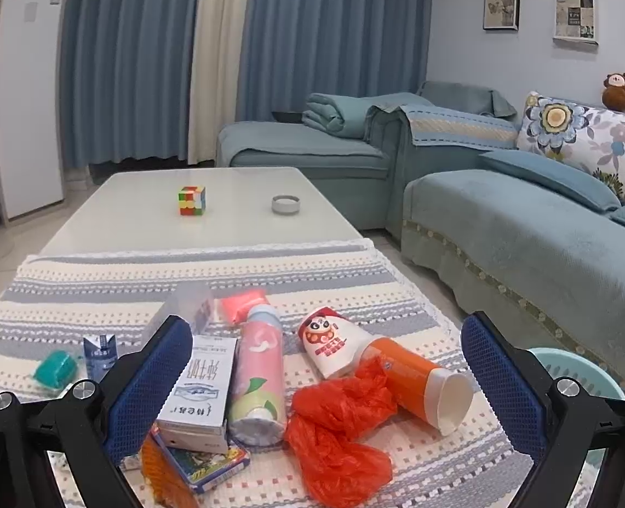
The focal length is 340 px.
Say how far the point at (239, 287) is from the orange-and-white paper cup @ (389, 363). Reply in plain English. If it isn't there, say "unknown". Approximately 283 mm.
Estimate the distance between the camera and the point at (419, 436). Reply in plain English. It's about 280 mm away.
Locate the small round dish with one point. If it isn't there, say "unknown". (285, 204)
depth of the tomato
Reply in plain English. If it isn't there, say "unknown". unknown
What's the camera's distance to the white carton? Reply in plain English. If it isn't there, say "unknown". Estimated at 259 mm.
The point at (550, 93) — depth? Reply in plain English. 1356 mm.
